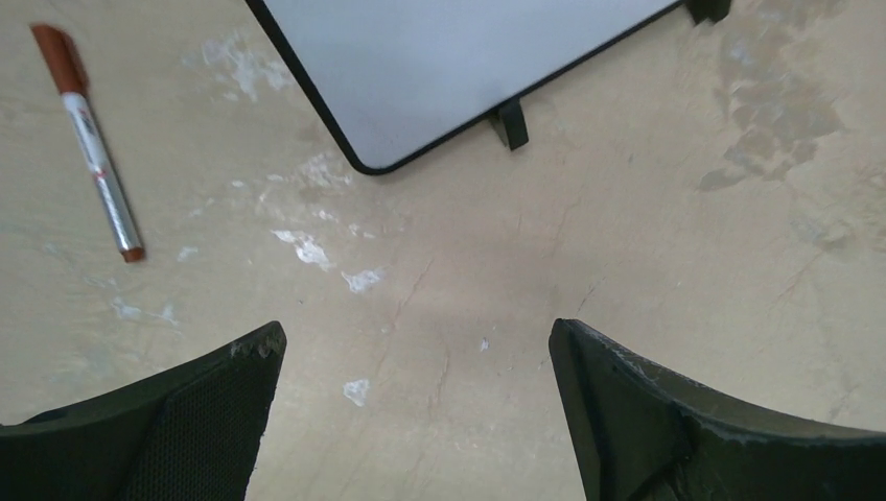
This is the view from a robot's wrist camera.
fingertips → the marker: 0.280 metres
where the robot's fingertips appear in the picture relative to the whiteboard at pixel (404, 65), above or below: below
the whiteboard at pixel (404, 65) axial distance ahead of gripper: 0.127 metres
